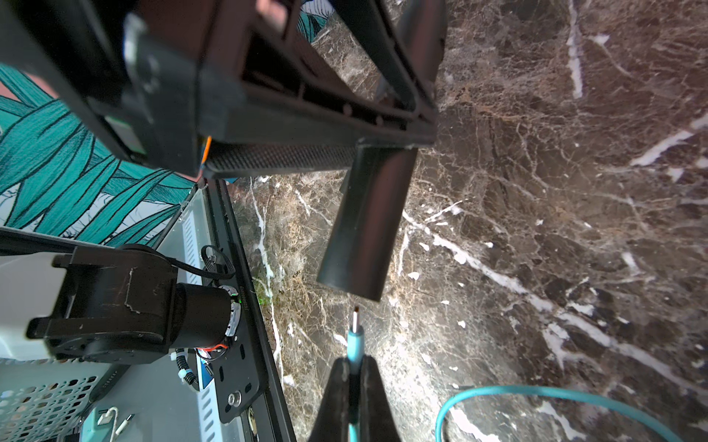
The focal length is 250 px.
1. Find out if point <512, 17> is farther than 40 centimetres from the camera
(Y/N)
N
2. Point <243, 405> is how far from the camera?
24.5 centimetres, roughly.
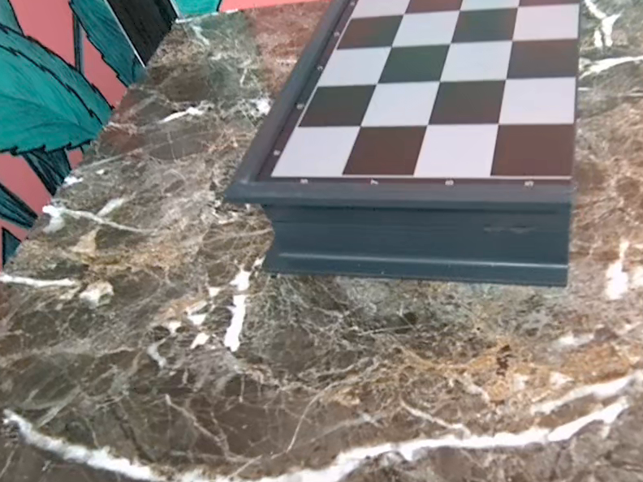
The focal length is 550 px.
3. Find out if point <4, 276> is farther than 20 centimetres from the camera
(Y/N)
Y
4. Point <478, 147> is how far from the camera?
19.6 centimetres, roughly.
